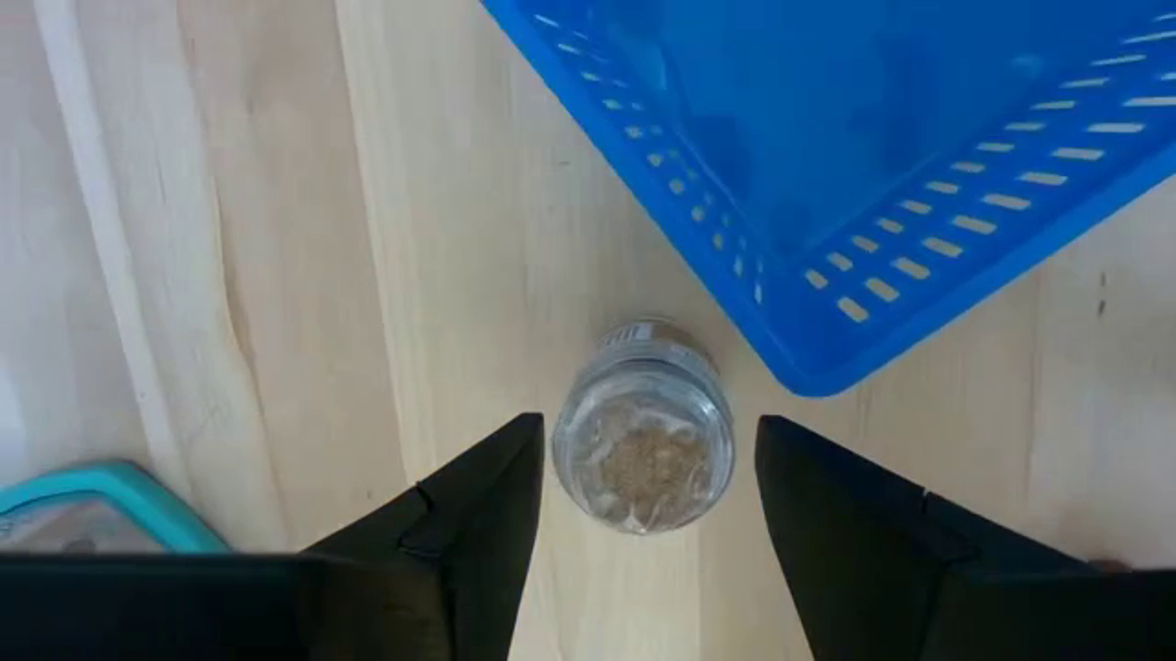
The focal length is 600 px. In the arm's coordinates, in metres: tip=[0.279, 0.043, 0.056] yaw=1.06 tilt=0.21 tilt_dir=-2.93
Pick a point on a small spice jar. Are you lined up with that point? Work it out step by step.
Small spice jar: at (644, 448)
Going straight down, the gripper lands at: (651, 424)
Gap right in the picture ≈ -0.001 m
Gap up in the picture ≈ -0.005 m
Picture right, in the arm's axes = (cos(yaw), sin(yaw)) = (cos(1.06), sin(1.06)) = (0.489, 0.872)
Picture up, in the arm's axes = (-sin(yaw), cos(yaw)) = (-0.872, 0.489)
Move = gap right × picture right + gap up × picture up = -0.001 × (0.489, 0.872) + (-0.005) × (-0.872, 0.489) = (0.004, -0.003) m
New position = tip + move = (0.279, 0.043) + (0.004, -0.003) = (0.283, 0.040) m
Distance to move = √(0.004² + (-0.003)²) = 0.005 m
Lined up (within 0.02 m)? 0.005 < 0.02, so yes
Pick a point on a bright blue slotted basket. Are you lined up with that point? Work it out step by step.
Bright blue slotted basket: at (868, 147)
Going straight down, the gripper lands at: (651, 424)
Gap right in the picture ≈ 0.053 m
Gap up in the picture ≈ 0.058 m
Picture right, in the arm's axes = (cos(yaw), sin(yaw)) = (cos(1.06), sin(1.06)) = (0.489, 0.872)
Picture up, in the arm's axes = (-sin(yaw), cos(yaw)) = (-0.872, 0.489)
Move = gap right × picture right + gap up × picture up = 0.053 × (0.489, 0.872) + 0.058 × (-0.872, 0.489) = (-0.025, 0.075) m
New position = tip + move = (0.279, 0.043) + (-0.025, 0.075) = (0.254, 0.118) m
Distance to move = √((-0.025)² + 0.075²) = 0.079 m
Lined up (within 0.02 m)? 0.079 ≥ 0.02, so no
